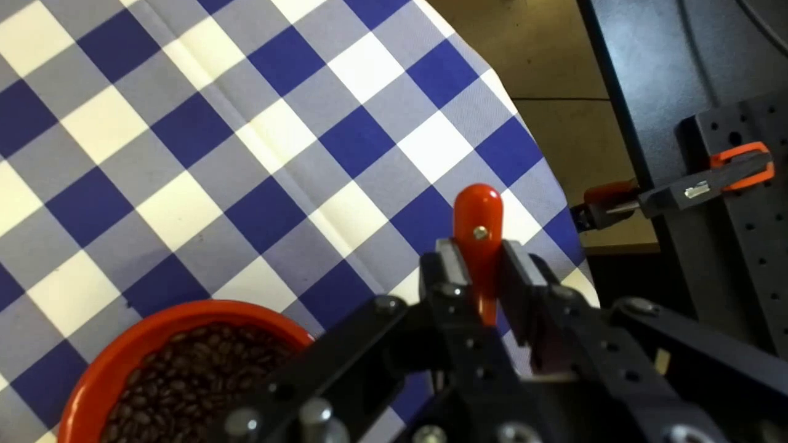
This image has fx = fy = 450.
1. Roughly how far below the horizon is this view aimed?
approximately 80°
